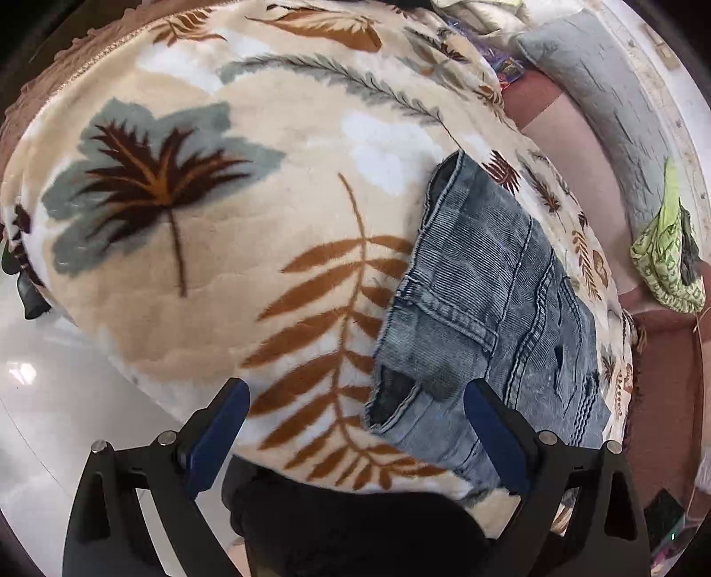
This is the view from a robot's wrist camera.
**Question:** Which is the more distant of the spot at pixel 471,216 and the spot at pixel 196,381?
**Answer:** the spot at pixel 471,216

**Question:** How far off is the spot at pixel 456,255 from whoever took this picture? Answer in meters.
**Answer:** ~0.144 meters

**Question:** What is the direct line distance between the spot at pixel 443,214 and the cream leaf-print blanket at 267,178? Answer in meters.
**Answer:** ~0.101 meters

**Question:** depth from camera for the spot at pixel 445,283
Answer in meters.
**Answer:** ~0.137 meters

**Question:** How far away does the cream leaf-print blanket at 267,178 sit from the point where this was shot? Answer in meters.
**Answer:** ~0.130 meters

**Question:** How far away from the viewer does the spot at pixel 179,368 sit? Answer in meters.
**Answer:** ~0.107 meters

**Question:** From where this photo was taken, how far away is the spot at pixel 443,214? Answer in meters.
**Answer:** ~0.146 meters

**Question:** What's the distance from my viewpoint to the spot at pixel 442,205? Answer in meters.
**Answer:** ~0.147 meters

